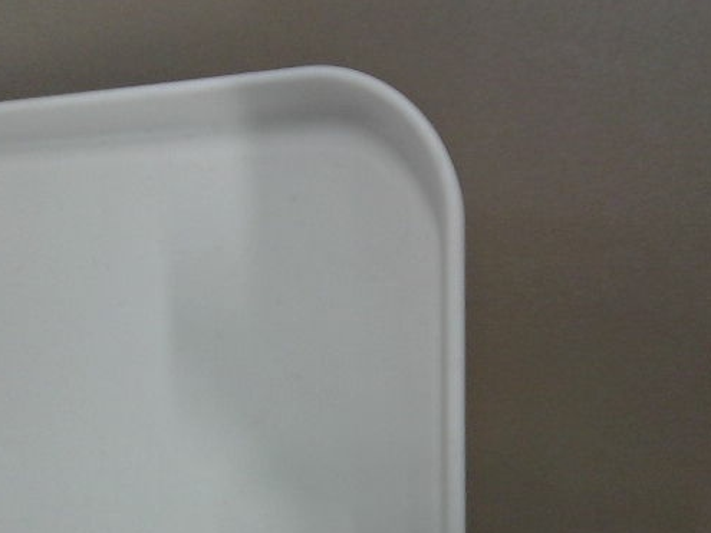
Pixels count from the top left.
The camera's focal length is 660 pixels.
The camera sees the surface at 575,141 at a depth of 183 millimeters.
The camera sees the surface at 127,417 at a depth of 195 millimeters.
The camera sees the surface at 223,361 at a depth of 189 millimeters.
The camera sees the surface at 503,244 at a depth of 191 millimeters.
